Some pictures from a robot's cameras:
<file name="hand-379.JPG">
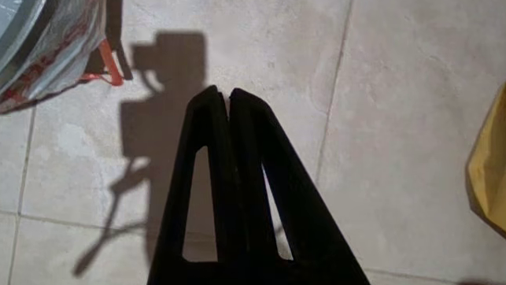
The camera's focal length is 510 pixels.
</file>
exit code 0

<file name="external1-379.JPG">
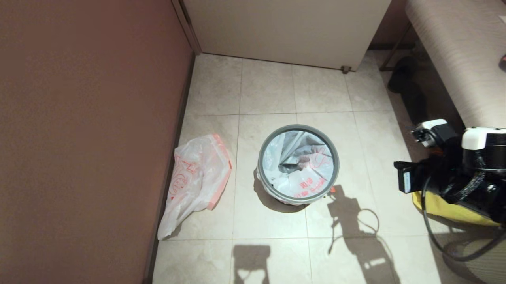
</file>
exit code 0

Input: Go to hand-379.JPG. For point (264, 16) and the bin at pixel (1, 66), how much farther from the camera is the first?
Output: 28.3 cm
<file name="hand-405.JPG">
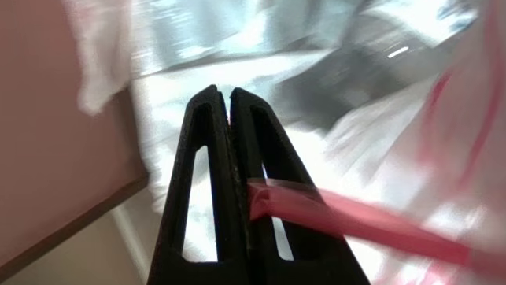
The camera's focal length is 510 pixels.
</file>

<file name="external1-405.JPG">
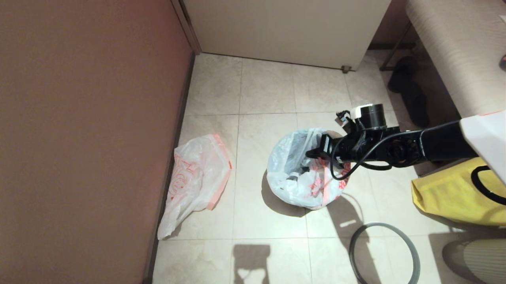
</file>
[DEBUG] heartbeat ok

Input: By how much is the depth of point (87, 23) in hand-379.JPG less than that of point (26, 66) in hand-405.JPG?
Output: 34.5 cm
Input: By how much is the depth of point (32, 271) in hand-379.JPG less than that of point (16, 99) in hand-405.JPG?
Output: 13.5 cm
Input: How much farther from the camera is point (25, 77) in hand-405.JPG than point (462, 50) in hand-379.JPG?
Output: 9.1 cm
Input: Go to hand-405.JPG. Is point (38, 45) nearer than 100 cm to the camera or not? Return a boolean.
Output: True
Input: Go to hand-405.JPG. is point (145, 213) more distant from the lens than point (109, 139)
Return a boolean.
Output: True
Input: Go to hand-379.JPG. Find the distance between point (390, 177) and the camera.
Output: 56.8 cm
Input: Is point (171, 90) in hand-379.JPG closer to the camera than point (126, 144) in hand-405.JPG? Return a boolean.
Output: True
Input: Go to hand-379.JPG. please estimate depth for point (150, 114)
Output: 52.3 cm
